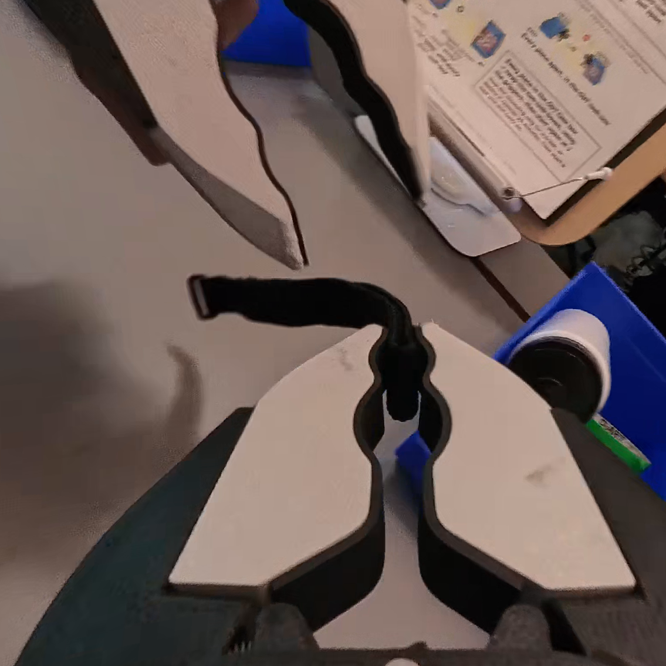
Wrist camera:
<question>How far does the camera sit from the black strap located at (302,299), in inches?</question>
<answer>Roughly 7.7 in.</answer>
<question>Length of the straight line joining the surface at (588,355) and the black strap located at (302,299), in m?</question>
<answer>Around 0.205 m, point to point.</answer>
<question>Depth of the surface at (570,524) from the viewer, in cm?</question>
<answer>Roughly 6.6 cm from the viewpoint.</answer>
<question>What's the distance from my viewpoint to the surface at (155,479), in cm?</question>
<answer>About 26.5 cm from the camera.</answer>
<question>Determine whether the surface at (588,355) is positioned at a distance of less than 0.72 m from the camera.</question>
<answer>Yes</answer>
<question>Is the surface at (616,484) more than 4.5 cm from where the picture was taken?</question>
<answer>Yes</answer>
